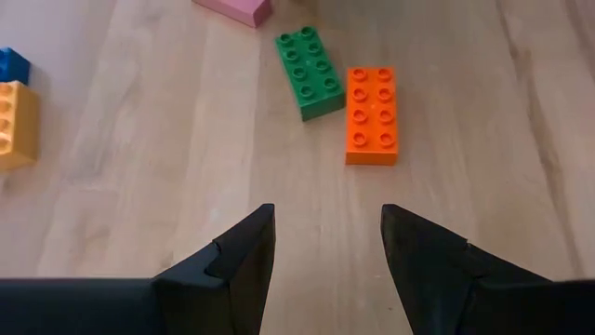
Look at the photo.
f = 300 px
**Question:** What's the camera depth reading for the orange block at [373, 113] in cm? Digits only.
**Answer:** 19.0

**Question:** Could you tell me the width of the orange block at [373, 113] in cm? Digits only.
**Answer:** 3.0

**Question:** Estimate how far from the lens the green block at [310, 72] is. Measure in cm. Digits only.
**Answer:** 20.6

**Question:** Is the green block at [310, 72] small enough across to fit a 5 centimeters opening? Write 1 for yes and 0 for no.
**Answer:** 1

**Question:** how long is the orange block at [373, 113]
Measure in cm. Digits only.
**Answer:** 6.6

